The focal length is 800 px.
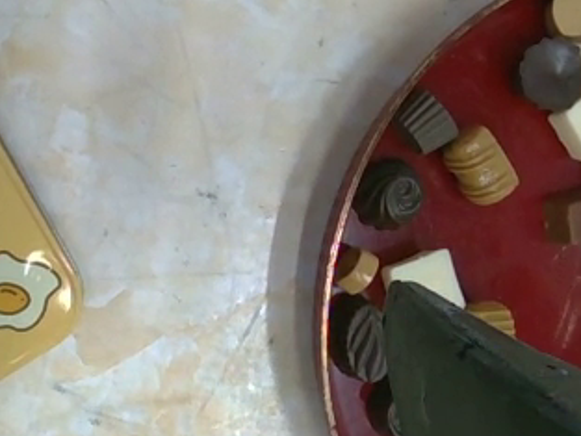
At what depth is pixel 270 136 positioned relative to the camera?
32.9 centimetres

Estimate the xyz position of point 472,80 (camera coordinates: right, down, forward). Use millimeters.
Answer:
(75, -59, 357)

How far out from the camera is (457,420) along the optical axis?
119 millimetres

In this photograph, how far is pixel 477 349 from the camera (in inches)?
4.53

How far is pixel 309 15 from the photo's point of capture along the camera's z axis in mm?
330

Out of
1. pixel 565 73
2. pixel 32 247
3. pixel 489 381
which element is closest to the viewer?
pixel 489 381

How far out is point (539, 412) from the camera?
0.096 m

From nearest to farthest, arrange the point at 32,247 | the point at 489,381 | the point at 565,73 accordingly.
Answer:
the point at 489,381 < the point at 32,247 < the point at 565,73

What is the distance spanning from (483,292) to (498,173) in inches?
2.22

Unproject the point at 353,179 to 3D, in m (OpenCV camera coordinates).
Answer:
(0.022, -0.015, 0.314)

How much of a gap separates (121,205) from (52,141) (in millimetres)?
36

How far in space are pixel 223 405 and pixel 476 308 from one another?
0.111m

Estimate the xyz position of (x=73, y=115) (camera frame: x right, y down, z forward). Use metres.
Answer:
(-0.083, -0.039, 0.297)

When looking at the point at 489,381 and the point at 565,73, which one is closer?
the point at 489,381

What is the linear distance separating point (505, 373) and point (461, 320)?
0.023m

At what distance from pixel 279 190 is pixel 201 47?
6.6 centimetres

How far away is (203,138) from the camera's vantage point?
318mm

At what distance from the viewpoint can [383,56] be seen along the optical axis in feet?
1.133

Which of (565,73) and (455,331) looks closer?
(455,331)

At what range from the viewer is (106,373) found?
311mm

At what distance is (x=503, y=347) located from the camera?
11.6cm

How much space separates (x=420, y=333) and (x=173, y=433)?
0.214m
